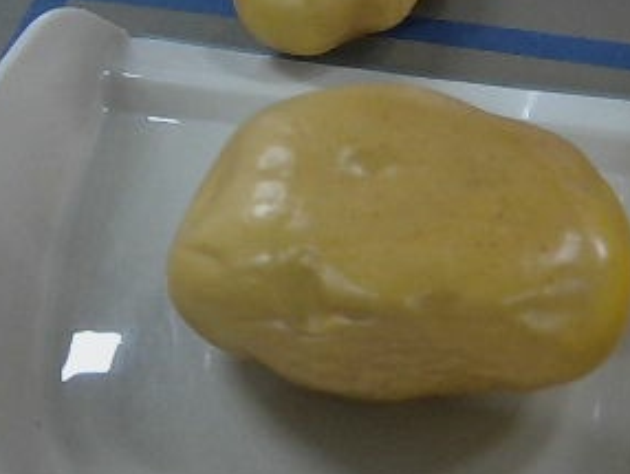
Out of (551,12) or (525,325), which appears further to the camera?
(551,12)

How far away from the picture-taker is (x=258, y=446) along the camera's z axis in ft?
0.724

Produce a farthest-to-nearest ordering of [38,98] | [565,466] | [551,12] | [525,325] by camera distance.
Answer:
[551,12] → [38,98] → [565,466] → [525,325]

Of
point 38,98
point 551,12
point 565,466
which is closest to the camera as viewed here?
point 565,466

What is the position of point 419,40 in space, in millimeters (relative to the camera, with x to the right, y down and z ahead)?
(29, -55, 285)

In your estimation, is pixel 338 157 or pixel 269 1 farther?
pixel 269 1

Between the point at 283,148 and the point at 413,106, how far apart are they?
27 millimetres

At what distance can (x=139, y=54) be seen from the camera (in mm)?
287

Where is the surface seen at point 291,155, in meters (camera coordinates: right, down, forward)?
(-0.004, -0.015, 0.194)

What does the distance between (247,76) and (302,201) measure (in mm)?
95

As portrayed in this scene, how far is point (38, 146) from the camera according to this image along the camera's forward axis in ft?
0.842

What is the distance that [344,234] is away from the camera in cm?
18.3

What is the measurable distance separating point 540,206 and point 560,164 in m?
0.012

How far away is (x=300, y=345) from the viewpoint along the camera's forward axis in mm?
189

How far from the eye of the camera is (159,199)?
25.9cm

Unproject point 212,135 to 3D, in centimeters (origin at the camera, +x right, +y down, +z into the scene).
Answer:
(-2.6, -2.6, 26.8)

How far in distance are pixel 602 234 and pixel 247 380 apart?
8.7 centimetres

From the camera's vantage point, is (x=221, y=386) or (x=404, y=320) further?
(x=221, y=386)

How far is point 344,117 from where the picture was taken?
19.7 centimetres

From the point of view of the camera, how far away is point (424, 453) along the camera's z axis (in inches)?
8.49

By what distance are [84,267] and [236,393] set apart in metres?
0.051

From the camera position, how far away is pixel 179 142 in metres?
0.268

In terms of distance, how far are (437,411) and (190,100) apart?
0.107 m
